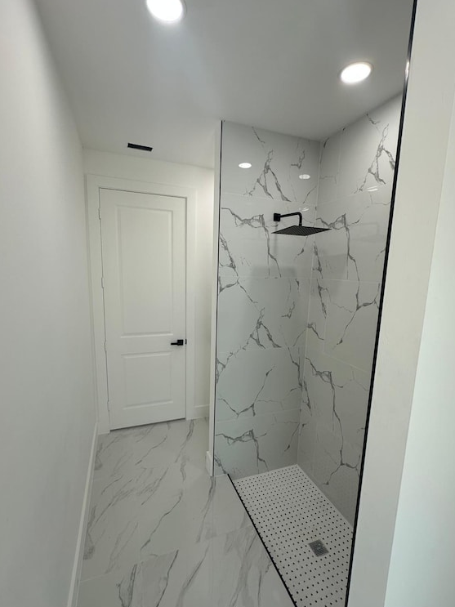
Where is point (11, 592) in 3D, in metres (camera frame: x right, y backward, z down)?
(-0.51, -0.65, 0.69)

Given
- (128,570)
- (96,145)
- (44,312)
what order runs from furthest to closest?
(96,145) > (128,570) > (44,312)

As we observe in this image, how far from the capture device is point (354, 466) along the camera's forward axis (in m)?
1.74

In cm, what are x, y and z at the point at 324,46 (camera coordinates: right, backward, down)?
(41, -122, -107)

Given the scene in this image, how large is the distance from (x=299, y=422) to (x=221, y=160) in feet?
6.75

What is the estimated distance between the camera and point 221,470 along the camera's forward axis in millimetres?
2109

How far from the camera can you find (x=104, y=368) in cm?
260

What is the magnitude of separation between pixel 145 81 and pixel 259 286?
4.29 ft

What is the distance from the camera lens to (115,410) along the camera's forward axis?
2.66m

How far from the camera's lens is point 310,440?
2162mm

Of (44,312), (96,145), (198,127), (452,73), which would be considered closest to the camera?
(452,73)

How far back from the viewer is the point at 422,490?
0.69m

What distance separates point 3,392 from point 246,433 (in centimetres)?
180

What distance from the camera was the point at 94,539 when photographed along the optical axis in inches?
62.8

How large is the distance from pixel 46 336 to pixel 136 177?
188cm

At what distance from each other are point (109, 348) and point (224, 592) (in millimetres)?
1942

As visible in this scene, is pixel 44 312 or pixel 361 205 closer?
pixel 44 312

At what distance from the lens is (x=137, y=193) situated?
2511mm

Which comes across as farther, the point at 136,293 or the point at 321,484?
the point at 136,293

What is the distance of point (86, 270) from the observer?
2.30 meters

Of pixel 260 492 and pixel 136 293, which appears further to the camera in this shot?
pixel 136 293

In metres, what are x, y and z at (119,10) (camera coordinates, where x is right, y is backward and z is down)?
(-0.39, -1.08, -1.07)

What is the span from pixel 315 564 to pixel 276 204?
2.20 metres
